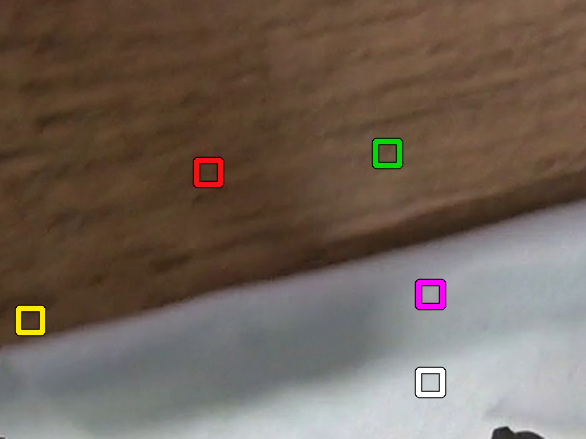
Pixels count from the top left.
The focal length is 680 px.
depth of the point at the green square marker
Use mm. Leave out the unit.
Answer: 121
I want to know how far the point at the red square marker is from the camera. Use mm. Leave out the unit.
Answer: 113
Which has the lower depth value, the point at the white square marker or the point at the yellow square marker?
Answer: point at the yellow square marker
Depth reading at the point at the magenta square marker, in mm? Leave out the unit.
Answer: 128
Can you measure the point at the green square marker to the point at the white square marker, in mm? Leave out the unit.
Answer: 45
